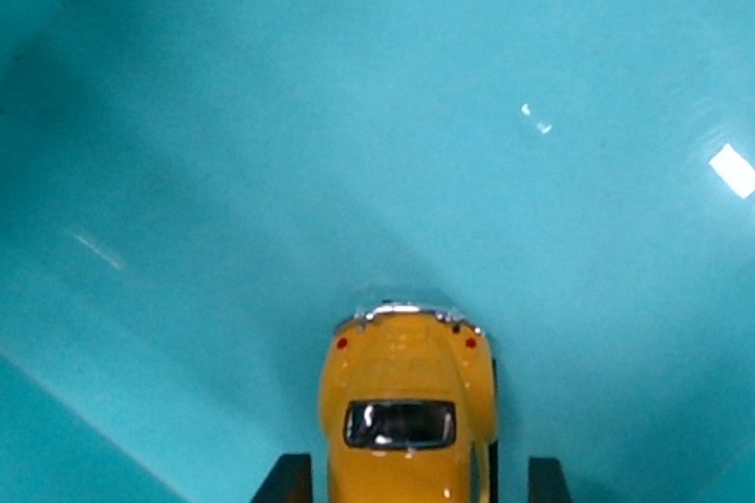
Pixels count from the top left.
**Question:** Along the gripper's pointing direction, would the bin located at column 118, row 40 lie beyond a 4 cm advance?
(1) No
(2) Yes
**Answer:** (1)

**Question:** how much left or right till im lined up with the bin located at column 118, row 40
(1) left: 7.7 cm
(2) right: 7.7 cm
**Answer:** (1)

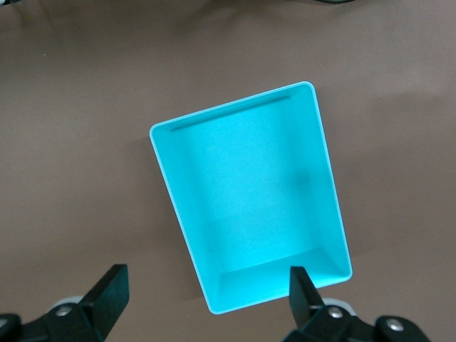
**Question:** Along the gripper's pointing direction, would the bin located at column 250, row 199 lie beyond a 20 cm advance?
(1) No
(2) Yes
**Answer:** (2)

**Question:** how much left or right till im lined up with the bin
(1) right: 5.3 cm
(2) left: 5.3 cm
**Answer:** (1)

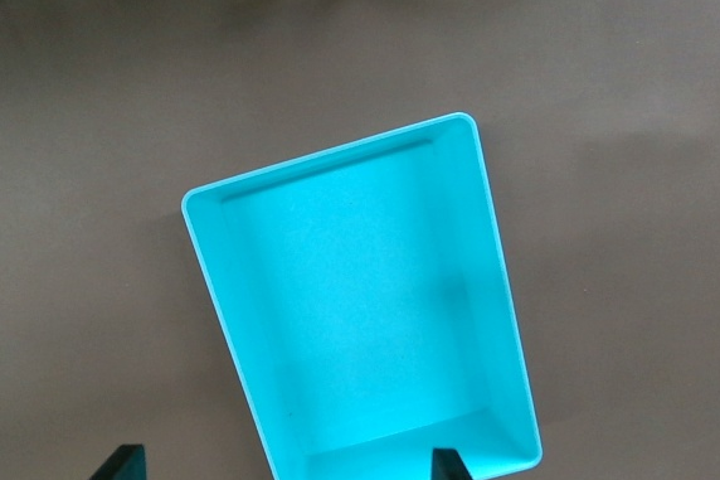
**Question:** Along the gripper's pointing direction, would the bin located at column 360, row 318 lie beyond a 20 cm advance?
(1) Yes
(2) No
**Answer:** (1)

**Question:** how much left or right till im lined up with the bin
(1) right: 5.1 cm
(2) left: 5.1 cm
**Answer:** (1)

